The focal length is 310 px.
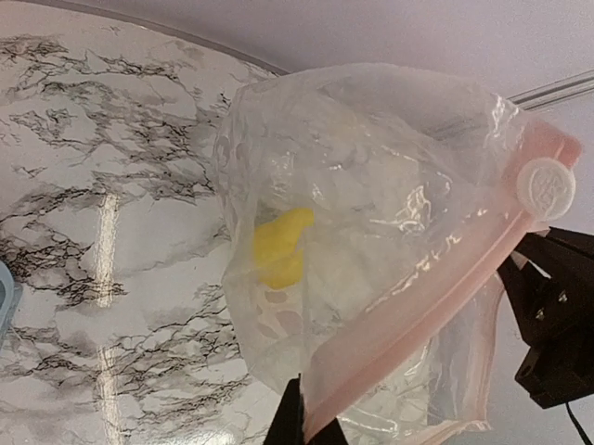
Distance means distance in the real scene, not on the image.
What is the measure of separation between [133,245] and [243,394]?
0.206m

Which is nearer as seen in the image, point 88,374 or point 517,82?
point 88,374

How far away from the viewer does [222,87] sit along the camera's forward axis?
37.1 cm

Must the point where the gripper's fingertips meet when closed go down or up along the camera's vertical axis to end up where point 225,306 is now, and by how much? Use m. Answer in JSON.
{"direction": "down", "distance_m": 0.032}

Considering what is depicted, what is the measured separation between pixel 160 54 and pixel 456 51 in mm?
432

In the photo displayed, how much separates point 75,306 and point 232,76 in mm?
337

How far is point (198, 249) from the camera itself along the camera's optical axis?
1.057ft

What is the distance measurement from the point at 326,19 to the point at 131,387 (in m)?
0.496

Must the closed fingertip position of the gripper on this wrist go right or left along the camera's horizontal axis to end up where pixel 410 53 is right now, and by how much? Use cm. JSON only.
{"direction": "right", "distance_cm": 16.7}

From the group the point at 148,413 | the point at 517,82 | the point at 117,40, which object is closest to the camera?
the point at 148,413

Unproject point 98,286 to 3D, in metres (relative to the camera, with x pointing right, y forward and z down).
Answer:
(-0.192, 0.250, 0.054)

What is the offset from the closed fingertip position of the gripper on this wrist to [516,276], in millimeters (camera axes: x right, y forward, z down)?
(123, 58, -25)

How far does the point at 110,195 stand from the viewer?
0.270m

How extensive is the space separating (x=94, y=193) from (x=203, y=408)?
0.823 feet

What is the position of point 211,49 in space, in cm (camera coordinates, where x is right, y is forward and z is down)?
(-12.5, 36.7, -24.4)

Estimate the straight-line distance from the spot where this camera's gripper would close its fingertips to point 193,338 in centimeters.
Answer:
24.5

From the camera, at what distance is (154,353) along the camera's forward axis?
272mm

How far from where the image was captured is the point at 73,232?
24.1 cm

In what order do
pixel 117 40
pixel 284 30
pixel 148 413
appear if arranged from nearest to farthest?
pixel 148 413
pixel 117 40
pixel 284 30

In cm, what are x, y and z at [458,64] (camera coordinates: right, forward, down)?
(25.9, 43.1, -27.5)

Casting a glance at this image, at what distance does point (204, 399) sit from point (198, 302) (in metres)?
0.108

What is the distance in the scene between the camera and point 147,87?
30.6 cm

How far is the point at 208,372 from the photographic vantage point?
0.994 feet

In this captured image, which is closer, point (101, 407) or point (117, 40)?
point (101, 407)

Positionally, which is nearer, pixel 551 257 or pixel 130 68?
pixel 551 257

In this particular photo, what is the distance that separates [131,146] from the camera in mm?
289

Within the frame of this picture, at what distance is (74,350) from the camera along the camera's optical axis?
8.75 inches
